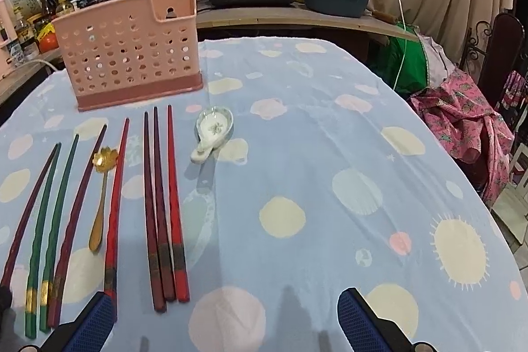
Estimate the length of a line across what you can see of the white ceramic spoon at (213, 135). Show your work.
Real size ~ 2.9 cm
Edges: (197, 133), (226, 138)
Size in the image = sqrt((226 - 197)**2 + (138 - 133)**2) = 29 px
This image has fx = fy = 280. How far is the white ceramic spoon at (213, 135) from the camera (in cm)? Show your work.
Distance from the camera = focal length * real size / size in the image = 280 * 2.9 / 29 = 28.0 cm
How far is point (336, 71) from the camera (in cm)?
37.0
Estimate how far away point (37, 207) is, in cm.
22.6
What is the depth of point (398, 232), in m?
0.182
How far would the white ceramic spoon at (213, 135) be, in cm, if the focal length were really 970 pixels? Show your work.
Distance from the camera = focal length * real size / size in the image = 970 * 2.9 / 29 = 97.0 cm
